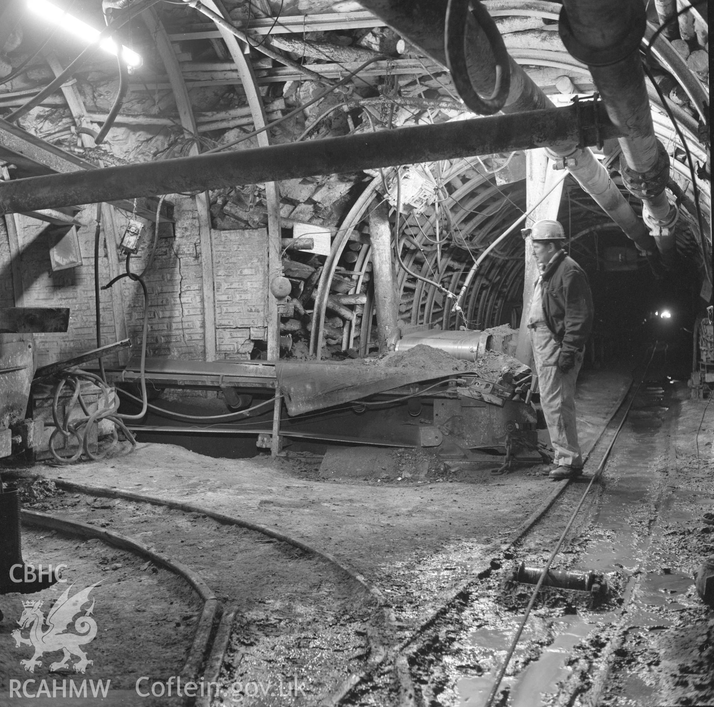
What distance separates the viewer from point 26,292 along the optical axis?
29.0 ft

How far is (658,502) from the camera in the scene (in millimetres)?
4848

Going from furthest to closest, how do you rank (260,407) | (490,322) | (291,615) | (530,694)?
(490,322)
(260,407)
(291,615)
(530,694)

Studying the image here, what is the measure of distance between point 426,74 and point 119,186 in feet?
15.1

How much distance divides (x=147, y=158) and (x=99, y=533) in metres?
5.71

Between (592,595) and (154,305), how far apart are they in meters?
7.15

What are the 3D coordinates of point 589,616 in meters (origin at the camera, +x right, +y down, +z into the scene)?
(1.09, 1.23, 2.99)

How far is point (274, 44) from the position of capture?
710 centimetres

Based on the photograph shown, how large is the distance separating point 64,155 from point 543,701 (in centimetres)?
643

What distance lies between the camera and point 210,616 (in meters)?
2.97

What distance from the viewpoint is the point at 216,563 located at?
3840 mm

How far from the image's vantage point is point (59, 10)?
633cm

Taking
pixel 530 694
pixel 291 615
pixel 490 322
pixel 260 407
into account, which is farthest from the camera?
pixel 490 322

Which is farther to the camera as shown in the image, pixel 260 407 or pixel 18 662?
pixel 260 407

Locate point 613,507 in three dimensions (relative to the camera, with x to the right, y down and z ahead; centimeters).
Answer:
(192, 115, 478)

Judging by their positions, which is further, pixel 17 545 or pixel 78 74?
pixel 78 74

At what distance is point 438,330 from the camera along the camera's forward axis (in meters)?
9.76

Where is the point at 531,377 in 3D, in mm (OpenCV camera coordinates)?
(1841, 255, 6742)

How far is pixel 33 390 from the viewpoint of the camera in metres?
6.68

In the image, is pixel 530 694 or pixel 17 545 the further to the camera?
pixel 17 545

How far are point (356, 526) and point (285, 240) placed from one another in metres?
5.13

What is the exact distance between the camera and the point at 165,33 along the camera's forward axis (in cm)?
746

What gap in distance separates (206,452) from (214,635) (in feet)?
18.4
